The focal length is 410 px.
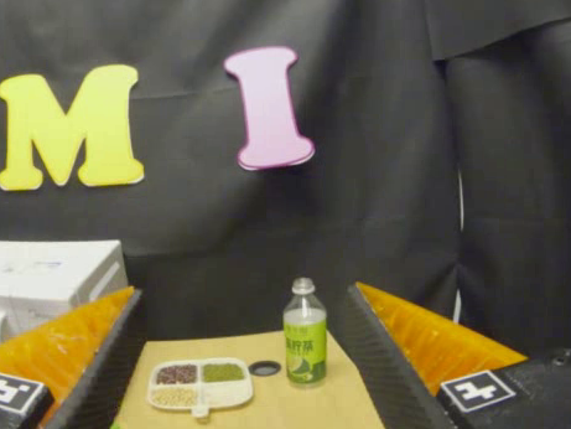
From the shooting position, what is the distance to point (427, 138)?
850mm

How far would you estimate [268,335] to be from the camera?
79.0cm

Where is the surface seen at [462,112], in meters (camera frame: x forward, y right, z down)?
(0.784, 0.395, -0.231)

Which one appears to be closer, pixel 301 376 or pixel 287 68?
pixel 301 376

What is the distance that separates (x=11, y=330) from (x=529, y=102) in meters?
0.90

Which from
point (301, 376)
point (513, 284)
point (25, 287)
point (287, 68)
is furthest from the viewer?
point (287, 68)

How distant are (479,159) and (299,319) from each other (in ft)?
1.73

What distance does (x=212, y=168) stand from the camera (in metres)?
0.81

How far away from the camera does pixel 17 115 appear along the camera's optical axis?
709 mm

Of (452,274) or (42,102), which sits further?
(452,274)

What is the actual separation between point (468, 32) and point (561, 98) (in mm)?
280

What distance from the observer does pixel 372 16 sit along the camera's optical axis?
813 millimetres

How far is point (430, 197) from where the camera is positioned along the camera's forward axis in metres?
0.87

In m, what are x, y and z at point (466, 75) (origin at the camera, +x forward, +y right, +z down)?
(0.740, 0.399, -0.313)

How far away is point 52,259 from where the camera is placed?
55.7 cm

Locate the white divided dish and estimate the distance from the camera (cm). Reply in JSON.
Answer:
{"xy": [201, 384], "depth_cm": 58.9}

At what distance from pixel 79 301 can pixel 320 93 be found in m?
0.66

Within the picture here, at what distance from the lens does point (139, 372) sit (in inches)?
24.94
